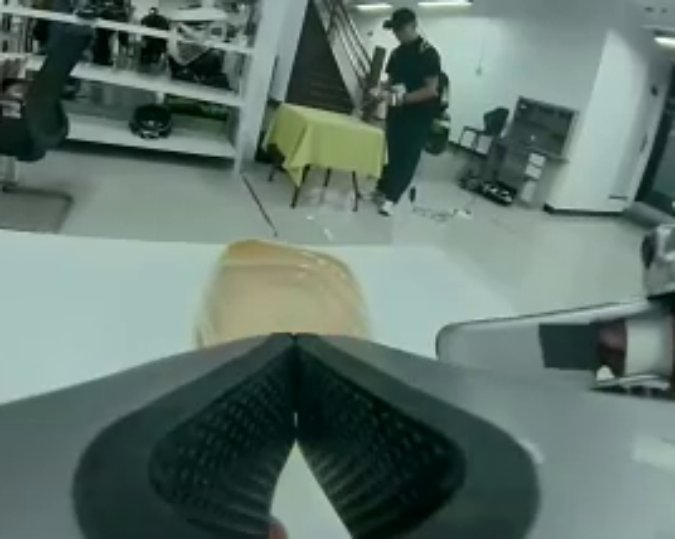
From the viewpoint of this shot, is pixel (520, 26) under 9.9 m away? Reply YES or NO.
YES.

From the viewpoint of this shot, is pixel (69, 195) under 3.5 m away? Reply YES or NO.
YES.

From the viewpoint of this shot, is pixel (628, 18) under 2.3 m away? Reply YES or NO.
NO.

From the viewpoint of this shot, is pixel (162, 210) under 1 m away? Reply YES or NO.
NO.

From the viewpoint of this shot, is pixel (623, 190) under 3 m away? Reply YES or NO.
NO.

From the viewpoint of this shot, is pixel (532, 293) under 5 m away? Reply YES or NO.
YES.

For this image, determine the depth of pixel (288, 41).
4.76 m.

